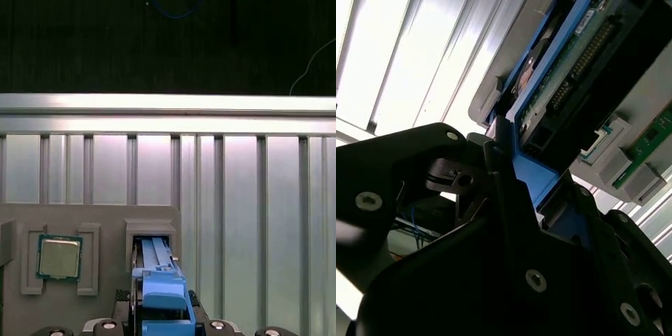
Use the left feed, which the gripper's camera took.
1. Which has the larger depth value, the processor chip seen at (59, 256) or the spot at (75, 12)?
the spot at (75, 12)
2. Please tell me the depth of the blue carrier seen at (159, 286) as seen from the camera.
12.0 cm
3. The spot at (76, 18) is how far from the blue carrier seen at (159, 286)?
118.7 cm
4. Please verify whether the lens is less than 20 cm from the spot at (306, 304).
no
